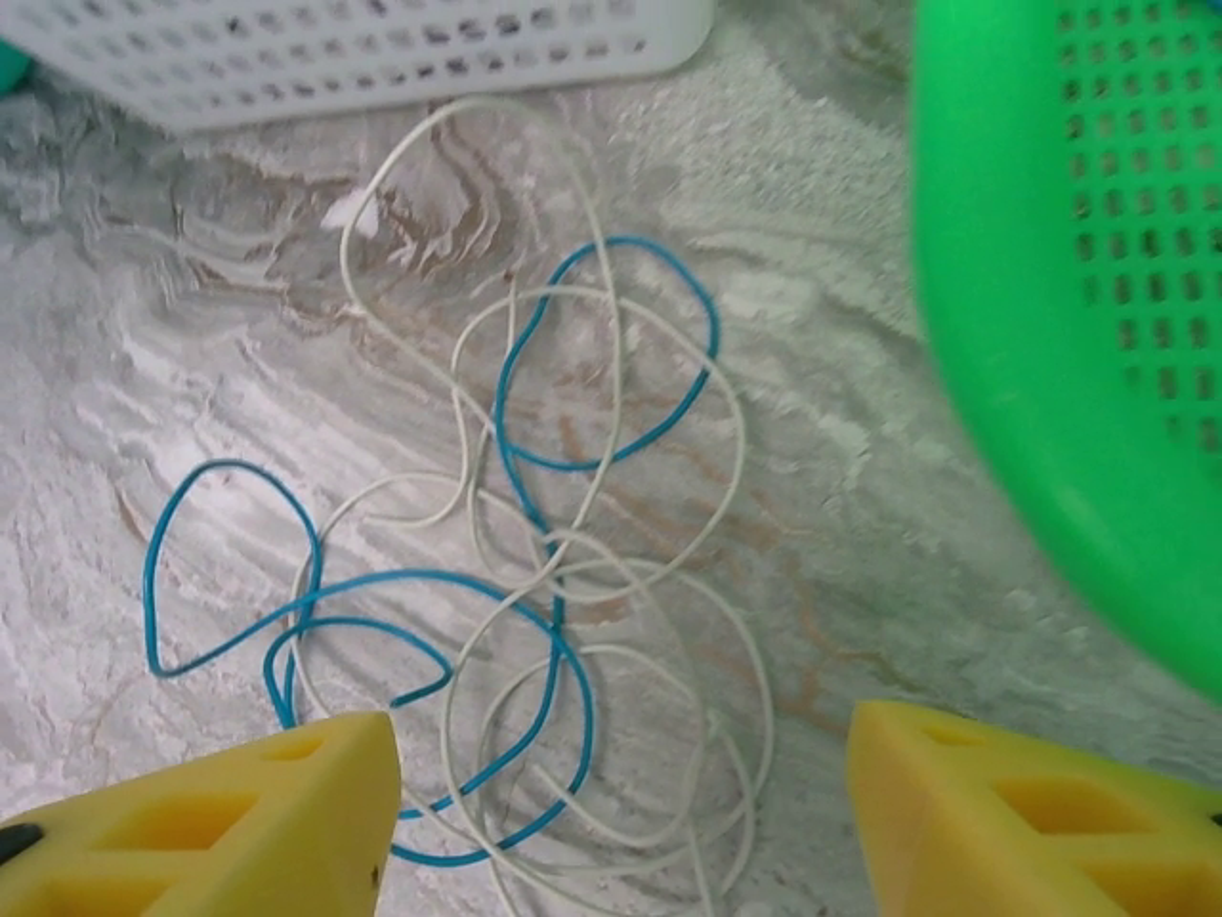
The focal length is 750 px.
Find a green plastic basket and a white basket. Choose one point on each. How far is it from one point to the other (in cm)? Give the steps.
Green plastic basket: at (1127, 249), depth ≈ 16.9 cm
White basket: at (193, 65), depth ≈ 21.7 cm
Gap across the image ≈ 25.0 cm
Depth gap = 21.7 - 16.9 = 4.8 cm
Total distance = sqrt(gap across the image^2 + depth gap^2) = sqrt(25.0^2 + 4.8^2) = 25.5 cm
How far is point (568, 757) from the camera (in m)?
0.162
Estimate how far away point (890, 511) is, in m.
0.166
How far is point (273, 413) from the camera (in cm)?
21.3
